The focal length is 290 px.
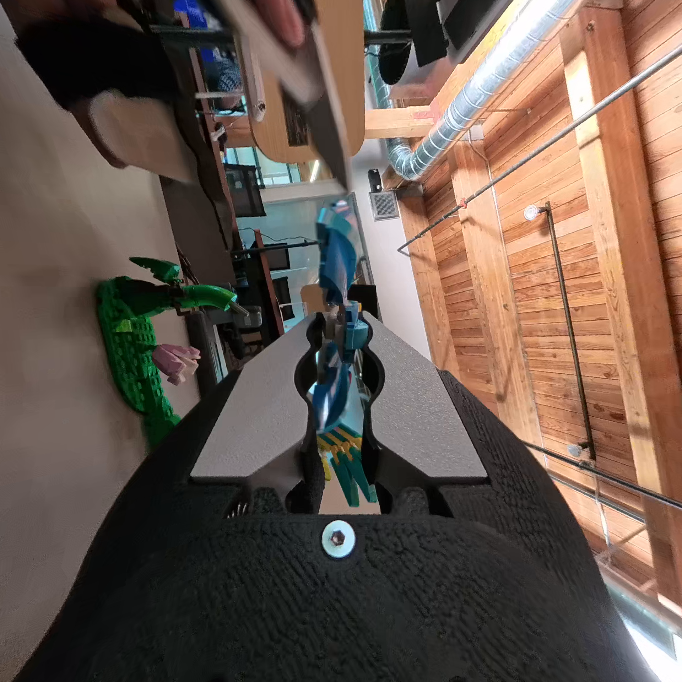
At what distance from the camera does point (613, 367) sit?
2411 millimetres

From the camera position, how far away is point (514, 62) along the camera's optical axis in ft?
6.071

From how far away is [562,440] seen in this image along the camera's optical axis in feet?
9.946

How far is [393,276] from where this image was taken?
425.9 centimetres

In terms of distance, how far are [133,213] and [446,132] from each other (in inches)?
119.45

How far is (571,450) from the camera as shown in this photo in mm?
2698

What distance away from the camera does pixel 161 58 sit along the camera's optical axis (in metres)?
0.130

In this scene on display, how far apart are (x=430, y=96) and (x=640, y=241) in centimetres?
236.1

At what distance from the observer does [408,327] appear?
4.310m

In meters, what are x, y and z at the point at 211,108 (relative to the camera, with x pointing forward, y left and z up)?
(1.935, 0.878, 1.572)

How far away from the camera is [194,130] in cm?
15.2

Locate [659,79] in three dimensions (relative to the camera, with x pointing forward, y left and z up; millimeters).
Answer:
(1798, -2000, 1646)

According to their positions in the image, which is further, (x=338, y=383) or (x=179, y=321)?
(x=179, y=321)

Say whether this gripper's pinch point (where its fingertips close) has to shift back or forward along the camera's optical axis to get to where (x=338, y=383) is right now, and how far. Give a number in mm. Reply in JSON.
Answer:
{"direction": "back", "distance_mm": 30}

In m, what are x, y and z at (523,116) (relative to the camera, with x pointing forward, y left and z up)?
(2.640, -1.686, 2.073)

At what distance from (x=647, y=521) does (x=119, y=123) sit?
339.9 cm

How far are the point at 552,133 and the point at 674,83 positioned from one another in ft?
2.518

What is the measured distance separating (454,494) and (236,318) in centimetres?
48.4

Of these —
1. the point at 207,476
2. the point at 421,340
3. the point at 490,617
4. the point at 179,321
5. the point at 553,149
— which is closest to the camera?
the point at 490,617

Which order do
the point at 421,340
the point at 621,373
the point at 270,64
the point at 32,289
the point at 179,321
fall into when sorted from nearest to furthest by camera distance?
the point at 270,64, the point at 32,289, the point at 179,321, the point at 621,373, the point at 421,340

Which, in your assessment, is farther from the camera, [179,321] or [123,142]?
[179,321]

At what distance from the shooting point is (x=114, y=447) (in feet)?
0.529

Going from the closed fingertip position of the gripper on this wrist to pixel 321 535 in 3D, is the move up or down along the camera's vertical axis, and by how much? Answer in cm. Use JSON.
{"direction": "down", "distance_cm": 4.8}

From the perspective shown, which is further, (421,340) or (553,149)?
(421,340)

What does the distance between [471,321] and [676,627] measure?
2963 mm

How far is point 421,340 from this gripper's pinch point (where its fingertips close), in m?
4.373

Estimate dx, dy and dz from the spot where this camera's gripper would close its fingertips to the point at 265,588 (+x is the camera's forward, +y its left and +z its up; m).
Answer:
(-0.109, 0.011, -0.052)
